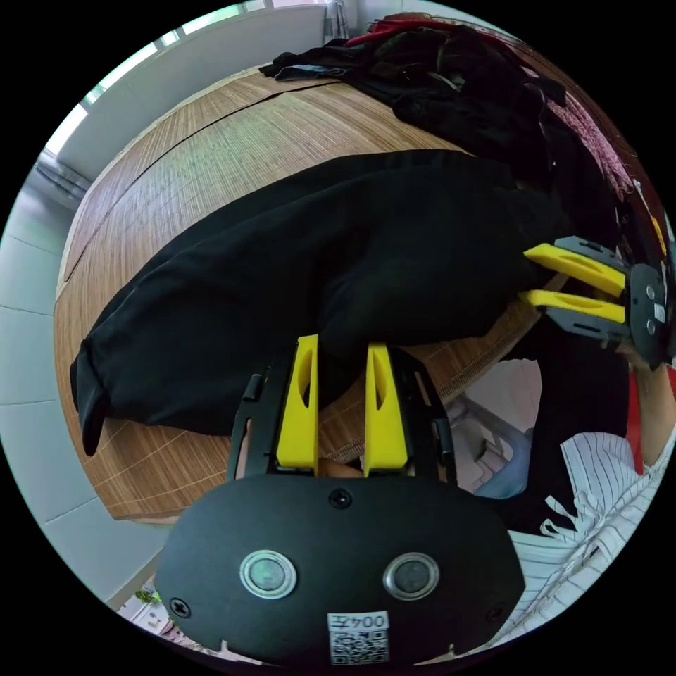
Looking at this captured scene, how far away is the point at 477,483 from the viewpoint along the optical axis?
2.421 feet

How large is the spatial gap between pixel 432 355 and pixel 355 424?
12.5 cm

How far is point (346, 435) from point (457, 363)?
0.542ft

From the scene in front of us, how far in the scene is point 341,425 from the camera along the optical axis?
0.23 meters

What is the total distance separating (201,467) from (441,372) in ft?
1.23

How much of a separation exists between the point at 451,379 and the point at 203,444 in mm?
358

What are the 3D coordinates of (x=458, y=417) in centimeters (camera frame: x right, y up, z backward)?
(46.0, -29.4, -67.5)

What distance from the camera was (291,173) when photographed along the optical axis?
0.844 feet

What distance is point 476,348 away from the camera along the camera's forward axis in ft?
0.76

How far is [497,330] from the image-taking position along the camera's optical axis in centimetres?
23.0

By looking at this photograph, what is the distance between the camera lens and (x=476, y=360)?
22.9 centimetres

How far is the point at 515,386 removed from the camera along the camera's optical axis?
0.86 meters

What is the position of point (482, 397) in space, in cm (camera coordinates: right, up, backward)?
(71.8, -27.7, -85.1)

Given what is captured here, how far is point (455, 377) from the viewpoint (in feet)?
0.75

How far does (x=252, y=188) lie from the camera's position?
255mm

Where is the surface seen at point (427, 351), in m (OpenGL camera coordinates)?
(0.104, -0.009, -0.230)

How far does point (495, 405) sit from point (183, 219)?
138.1cm
